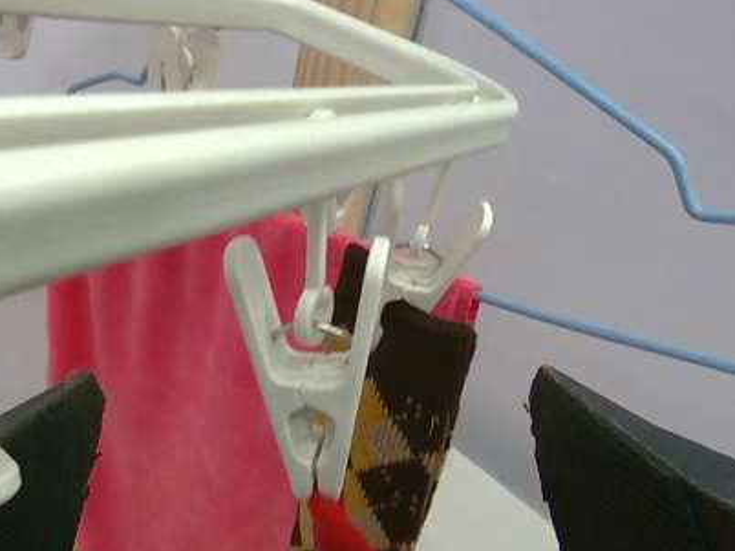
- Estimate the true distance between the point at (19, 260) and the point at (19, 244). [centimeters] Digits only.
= 0.2
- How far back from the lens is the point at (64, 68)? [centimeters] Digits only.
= 54.8
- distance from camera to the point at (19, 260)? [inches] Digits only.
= 2.7
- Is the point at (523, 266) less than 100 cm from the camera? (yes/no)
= yes
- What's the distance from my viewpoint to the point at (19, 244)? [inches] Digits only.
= 2.7
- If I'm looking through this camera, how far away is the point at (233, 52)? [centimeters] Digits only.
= 67.5
